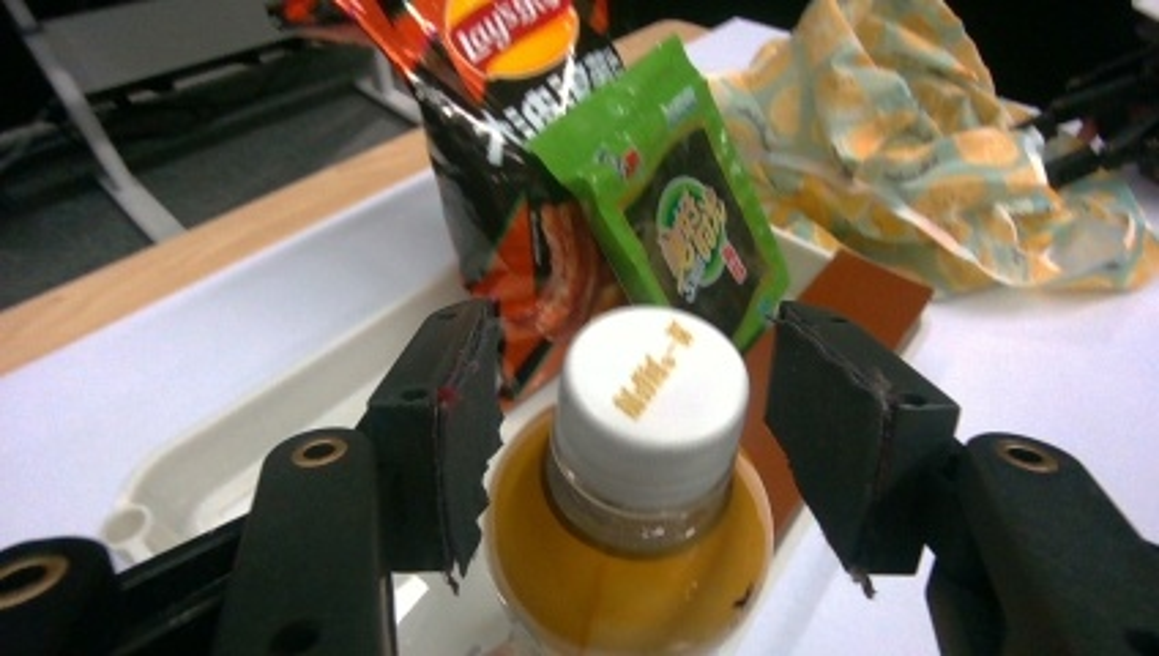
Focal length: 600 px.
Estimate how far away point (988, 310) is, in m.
0.358
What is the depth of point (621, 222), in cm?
24.8
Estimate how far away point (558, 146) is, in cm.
23.5
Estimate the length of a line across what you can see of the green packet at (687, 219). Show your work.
Physical size ≈ 14.4 cm
Endpoints: (601, 91), (762, 329)
Size in pixels = √((762 − 601)² + (329 − 91)²) = 287 px
